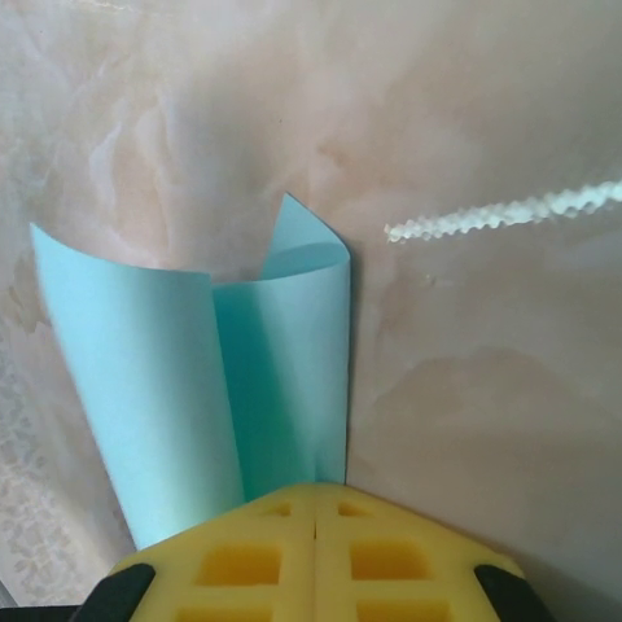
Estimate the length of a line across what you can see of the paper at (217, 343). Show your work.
True span ~ 4.2 cm
Endpoints: (78, 390), (349, 300)
Apparent span = sqrt((349 - 78)**2 + (390 - 300)**2) = 286 px
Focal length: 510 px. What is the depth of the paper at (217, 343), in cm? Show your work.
Depth = focal length * true span / apparent span = 510 * 4.2 / 286 = 7.5 cm
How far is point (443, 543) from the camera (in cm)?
6.9
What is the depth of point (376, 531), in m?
0.072
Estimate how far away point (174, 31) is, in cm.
8.8
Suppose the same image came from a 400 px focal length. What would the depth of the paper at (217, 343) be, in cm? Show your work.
Depth = focal length * true span / apparent span = 400 * 4.2 / 286 = 5.9 cm
